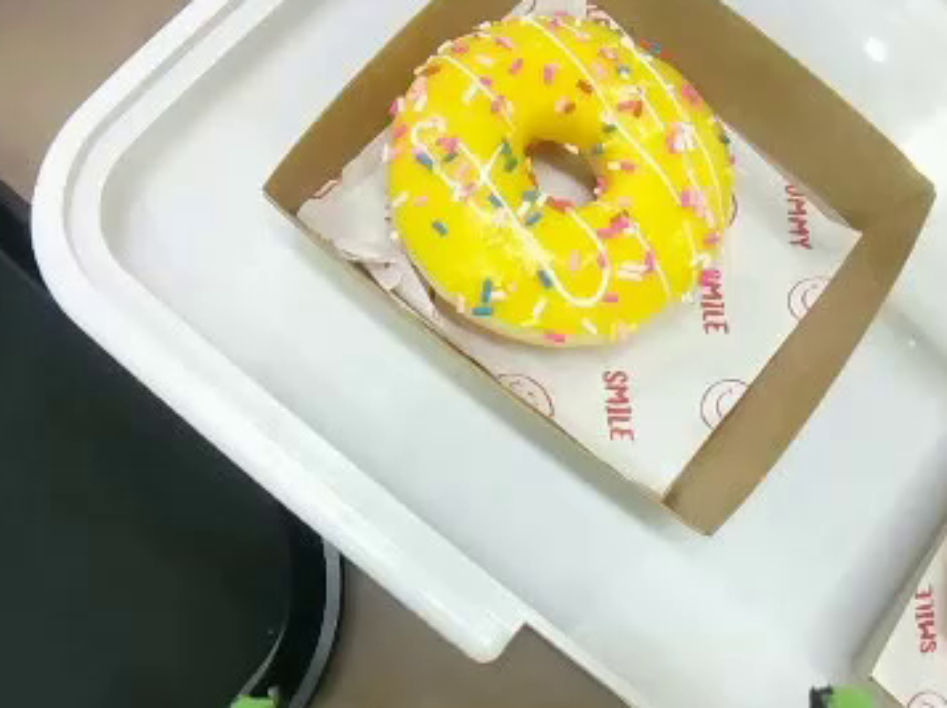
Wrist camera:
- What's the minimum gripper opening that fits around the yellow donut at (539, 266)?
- approximately 9.0 centimetres
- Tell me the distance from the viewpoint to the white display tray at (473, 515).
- approximately 25.0 centimetres
